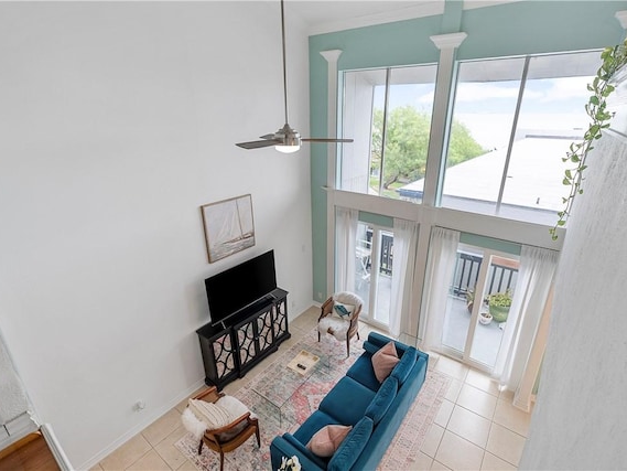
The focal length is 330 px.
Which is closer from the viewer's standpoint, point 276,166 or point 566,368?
point 566,368

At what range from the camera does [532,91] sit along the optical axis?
3.95 m

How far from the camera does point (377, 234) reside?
18.7 feet

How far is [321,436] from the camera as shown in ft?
11.0

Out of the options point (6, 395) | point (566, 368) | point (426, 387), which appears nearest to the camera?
point (566, 368)

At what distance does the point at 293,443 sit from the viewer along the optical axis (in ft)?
11.0

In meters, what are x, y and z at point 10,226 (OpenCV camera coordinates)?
(-2.68, -0.08, 2.97)

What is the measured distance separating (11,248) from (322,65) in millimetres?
4720

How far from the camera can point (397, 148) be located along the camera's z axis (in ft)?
17.2

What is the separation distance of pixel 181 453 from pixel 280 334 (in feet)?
7.20

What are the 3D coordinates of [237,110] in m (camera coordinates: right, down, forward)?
(-1.04, -1.71, 4.56)

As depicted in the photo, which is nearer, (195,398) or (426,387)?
(195,398)

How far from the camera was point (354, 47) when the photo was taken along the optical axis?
16.5ft

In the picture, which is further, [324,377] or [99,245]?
[324,377]

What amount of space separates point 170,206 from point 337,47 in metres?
3.54

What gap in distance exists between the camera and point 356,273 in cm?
627

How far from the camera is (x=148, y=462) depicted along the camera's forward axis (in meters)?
4.00

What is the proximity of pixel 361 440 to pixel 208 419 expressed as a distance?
1693 millimetres

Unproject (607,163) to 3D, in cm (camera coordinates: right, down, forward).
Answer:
(119, -29, 132)

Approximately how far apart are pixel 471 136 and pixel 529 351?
307 cm

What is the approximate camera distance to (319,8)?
473cm

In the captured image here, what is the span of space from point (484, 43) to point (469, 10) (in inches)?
17.0

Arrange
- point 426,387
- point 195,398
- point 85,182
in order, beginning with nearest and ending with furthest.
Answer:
point 85,182, point 195,398, point 426,387
